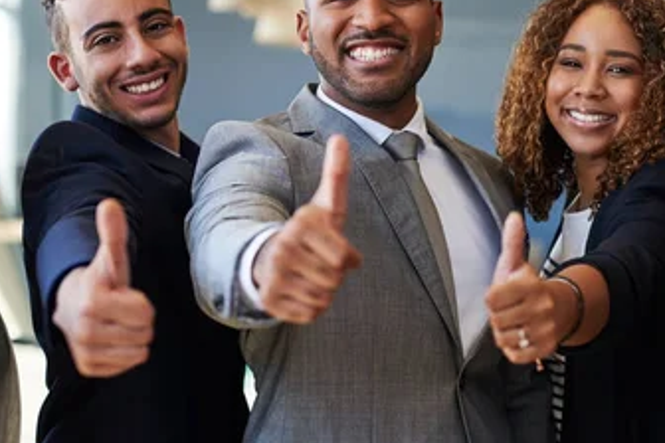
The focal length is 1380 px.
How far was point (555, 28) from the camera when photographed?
2398mm

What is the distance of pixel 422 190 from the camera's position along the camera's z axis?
2106 millimetres

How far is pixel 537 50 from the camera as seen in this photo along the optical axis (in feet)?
7.96

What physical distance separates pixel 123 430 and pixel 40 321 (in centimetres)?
22

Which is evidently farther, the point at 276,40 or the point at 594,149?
the point at 276,40

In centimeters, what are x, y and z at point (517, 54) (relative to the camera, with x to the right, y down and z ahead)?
(34, -30, 250)

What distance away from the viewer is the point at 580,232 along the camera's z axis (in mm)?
2312

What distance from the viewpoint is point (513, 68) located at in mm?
2508

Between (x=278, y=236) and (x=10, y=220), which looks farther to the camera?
(x=10, y=220)

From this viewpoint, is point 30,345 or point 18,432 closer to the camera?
point 18,432

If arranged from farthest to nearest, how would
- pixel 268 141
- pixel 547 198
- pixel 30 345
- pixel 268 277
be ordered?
1. pixel 30 345
2. pixel 547 198
3. pixel 268 141
4. pixel 268 277

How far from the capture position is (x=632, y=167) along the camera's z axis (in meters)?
2.20

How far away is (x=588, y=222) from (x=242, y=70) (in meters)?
2.36

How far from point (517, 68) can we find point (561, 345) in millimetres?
793

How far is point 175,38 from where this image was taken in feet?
7.78

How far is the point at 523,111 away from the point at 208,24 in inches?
86.9

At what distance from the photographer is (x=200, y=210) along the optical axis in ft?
6.15

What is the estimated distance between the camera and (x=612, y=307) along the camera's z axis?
1830 millimetres

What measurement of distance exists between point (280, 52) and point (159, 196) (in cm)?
238

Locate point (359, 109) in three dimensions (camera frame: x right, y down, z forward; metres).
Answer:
(0.04, -0.18, 2.19)

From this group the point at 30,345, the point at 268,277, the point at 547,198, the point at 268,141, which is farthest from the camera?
the point at 30,345

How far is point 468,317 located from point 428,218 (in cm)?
16

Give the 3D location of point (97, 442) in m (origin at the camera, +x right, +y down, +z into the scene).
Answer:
(-0.36, 0.34, 2.12)
